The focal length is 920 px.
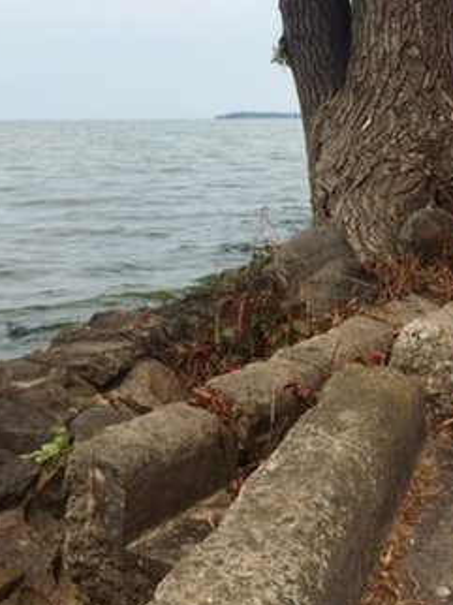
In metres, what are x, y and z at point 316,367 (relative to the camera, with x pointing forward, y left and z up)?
(3.51, -0.33, -0.24)

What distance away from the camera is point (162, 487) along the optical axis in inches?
105

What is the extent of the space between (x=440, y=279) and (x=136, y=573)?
3247mm

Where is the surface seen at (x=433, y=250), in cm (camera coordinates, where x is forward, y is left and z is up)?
(610, -134, 34)

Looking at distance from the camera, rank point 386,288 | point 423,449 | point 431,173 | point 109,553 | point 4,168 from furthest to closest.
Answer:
1. point 4,168
2. point 431,173
3. point 386,288
4. point 423,449
5. point 109,553

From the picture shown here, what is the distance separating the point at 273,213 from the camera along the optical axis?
19242 millimetres

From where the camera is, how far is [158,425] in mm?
2797

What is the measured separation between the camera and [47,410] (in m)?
4.25

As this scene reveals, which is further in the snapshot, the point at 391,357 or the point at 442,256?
the point at 442,256

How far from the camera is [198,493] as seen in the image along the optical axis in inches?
112

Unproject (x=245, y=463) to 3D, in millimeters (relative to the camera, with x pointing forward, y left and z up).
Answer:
(3054, -58, -518)

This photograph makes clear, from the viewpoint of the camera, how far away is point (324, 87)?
7670 millimetres

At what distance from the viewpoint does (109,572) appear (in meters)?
2.61

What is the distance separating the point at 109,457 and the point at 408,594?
837 millimetres

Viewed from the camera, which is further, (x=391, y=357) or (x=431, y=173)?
(x=431, y=173)

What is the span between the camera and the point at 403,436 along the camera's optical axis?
2.80m

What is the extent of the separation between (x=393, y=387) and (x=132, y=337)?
2672 mm

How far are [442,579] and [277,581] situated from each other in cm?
72

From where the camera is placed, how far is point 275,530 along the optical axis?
2.01 m

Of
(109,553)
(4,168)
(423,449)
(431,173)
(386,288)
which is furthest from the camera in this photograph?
(4,168)

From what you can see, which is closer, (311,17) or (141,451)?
(141,451)

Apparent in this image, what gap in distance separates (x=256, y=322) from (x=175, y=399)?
0.95 metres

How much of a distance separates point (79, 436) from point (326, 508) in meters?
1.66
